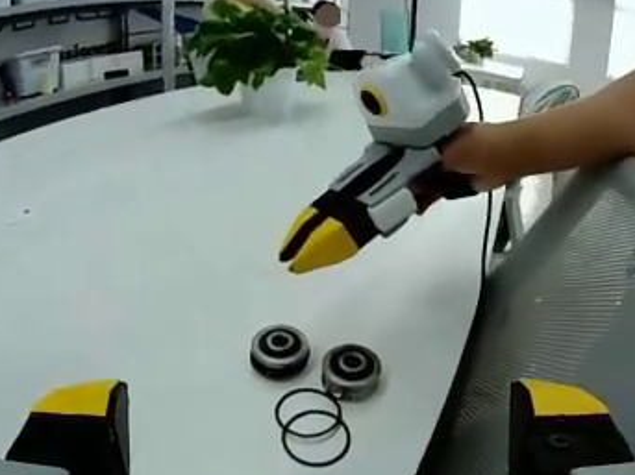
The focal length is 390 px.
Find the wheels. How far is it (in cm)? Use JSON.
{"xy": [282, 350], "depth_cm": 26.7}
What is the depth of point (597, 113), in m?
0.27
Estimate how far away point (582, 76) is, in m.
4.63
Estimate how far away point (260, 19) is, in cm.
86.3
